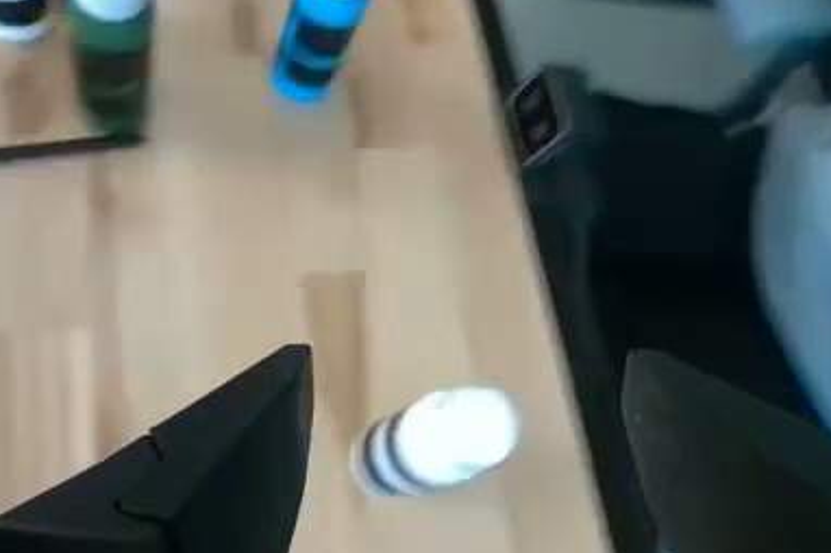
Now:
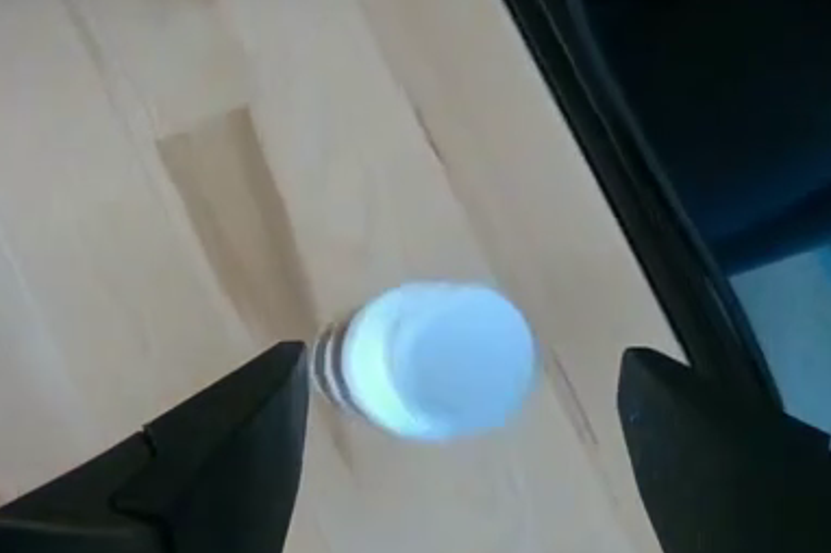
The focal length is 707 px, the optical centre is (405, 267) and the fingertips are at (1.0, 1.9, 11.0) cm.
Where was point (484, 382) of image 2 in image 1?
[481, 455]
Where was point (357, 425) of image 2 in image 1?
[371, 504]
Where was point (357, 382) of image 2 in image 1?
[383, 464]
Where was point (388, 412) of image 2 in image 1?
[403, 481]
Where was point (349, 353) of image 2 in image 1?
[380, 444]
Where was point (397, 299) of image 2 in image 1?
[426, 401]
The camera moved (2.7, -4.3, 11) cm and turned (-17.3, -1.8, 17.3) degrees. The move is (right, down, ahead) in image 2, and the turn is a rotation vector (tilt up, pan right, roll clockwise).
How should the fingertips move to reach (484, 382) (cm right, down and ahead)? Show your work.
Same point in image 1: (481, 455)
Lens distortion: small
Corrected for the turn = (481, 455) rotated by (17.3, 1.8, -17.3) degrees = (521, 207)
Parallax in y = 207 - 382 = -175 px
Pixels from centre = 207 - 267 = -60 px
Depth = (focal length * move down - pixels from centre * move ahead) / parallax = (707 * (-4.3) - (-60) * 11) / (-175) = (-3040.1 - (-660)) / (-175) = -2380.1 / (-175) = 13.6 cm
Right of the camera = (x - centre x) * depth / focal length = (484 - 405) * 13.6 / 707 = 1.5 cm
Down from the camera = (y - centre y) * depth / focal length = (382 - 267) * 13.6 / 707 = 2.2 cm
From the fingertips = (right, down, depth) - fingertips = (1.5, 2.2, 13.6) - (1.0, 1.9, 11.0) = (0.5, 0.3, 2.6) cm
Would the fingertips close on that exact spot? no
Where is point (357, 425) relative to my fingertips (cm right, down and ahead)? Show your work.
Same point in image 1: (371, 504)
Lens distortion: small
Corrected for the turn = (371, 504) rotated by (17.3, 1.8, -17.3) degrees = (431, 281)
Parallax in y = 281 - 425 = -144 px
Pixels from centre = 281 - 267 = 14 px
Depth = (focal length * move down - pixels from centre * move ahead) / parallax = (707 * (-4.3) - 14 * 11) / (-144) = (-3040.1 - 154) / (-144) = -3194.1 / (-144) = 22.2 cm
Right of the camera = (x - centre x) * depth / focal length = (357 - 405) * 22.2 / 707 = -1.5 cm
Down from the camera = (y - centre y) * depth / focal length = (425 - 267) * 22.2 / 707 = 5.0 cm
From the fingertips = (right, down, depth) - fingertips = (-1.5, 5.0, 22.2) - (1.0, 1.9, 11.0) = (-2.5, 3.1, 11.2) cm
Would the fingertips close on that exact spot? no
